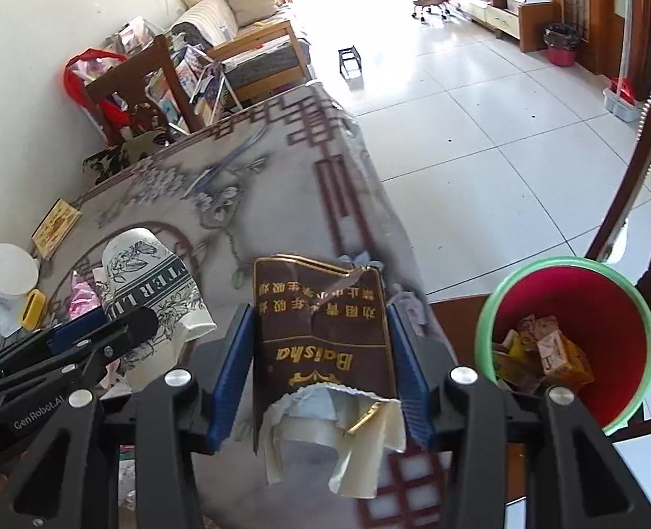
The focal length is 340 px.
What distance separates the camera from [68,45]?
88.6 centimetres

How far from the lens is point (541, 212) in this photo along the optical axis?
3.716 feet

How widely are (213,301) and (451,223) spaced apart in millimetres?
1062

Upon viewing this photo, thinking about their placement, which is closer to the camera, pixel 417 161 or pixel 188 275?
pixel 188 275

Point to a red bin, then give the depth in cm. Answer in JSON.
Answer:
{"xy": [601, 321], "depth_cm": 37.0}

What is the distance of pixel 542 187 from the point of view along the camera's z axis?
1.186 m

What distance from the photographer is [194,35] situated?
1.625 meters

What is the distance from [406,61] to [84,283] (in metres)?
2.381

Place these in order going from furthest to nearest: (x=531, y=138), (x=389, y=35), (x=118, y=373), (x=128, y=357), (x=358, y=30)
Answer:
1. (x=358, y=30)
2. (x=389, y=35)
3. (x=531, y=138)
4. (x=118, y=373)
5. (x=128, y=357)

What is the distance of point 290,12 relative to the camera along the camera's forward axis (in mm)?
2536

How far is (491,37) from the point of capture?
6.522 ft

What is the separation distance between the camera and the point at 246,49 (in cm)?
176.4

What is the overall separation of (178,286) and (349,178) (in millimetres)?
314

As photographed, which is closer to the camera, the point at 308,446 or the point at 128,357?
the point at 128,357

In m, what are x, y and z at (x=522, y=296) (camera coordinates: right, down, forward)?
(0.264, 0.049, 0.407)

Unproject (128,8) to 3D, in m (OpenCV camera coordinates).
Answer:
(-1.178, -1.473, 1.341)

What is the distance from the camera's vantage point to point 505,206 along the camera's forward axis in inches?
47.41

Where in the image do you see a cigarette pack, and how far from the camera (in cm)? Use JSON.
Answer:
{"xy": [320, 337], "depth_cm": 11.1}

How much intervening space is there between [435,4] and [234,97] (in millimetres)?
2090
